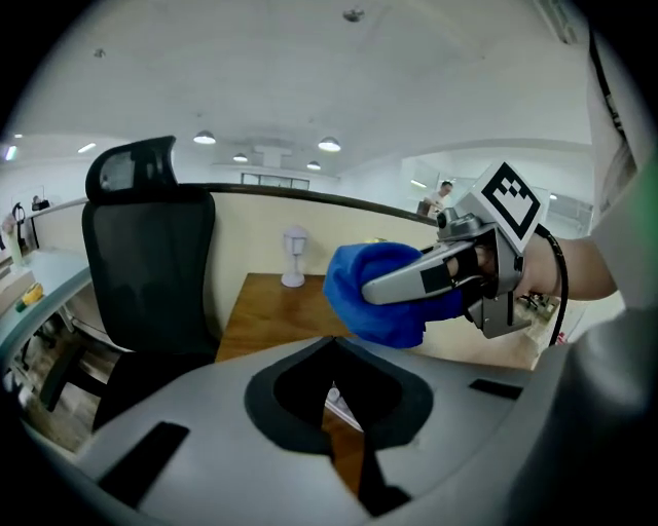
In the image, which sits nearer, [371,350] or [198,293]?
[371,350]

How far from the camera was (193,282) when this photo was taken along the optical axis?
1.136 ft

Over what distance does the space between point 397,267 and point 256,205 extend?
44.6cm

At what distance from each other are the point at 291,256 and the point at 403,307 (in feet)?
1.273

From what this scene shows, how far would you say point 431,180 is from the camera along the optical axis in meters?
3.104

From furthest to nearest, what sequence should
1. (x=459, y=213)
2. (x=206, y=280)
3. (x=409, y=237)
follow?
(x=409, y=237) → (x=206, y=280) → (x=459, y=213)

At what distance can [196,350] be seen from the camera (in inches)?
13.72

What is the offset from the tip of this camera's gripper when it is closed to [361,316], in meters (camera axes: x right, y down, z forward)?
(0.022, 0.002, 0.034)

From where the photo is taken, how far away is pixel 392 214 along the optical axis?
568 millimetres

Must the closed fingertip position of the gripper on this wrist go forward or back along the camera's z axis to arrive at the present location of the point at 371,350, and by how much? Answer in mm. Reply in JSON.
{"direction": "back", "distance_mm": 27}

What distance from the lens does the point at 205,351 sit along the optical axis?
1.194ft

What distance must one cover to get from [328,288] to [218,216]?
17.91 inches

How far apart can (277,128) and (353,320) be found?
5131 millimetres

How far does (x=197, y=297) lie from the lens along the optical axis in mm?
355

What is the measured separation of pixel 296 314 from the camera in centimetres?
37.1

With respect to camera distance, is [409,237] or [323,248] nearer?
[323,248]

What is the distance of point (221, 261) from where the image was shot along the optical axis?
1.521 ft

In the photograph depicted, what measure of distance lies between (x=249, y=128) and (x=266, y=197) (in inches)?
198.52

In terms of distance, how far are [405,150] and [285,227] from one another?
3325mm

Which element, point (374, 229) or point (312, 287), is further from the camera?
point (374, 229)

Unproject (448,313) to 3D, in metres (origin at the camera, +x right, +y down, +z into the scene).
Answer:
(0.116, 0.053, 0.126)

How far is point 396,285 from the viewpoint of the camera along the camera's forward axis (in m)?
0.122

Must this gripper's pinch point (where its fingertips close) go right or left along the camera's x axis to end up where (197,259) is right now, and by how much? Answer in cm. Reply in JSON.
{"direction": "left", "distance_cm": 36.6}

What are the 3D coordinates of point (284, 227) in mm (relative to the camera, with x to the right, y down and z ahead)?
(-148, -106, 479)

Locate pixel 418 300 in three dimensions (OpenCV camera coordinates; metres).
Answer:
(0.079, 0.036, 0.126)

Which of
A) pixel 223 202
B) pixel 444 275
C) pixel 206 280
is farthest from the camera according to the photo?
pixel 206 280

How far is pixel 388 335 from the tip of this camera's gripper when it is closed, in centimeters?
5.7
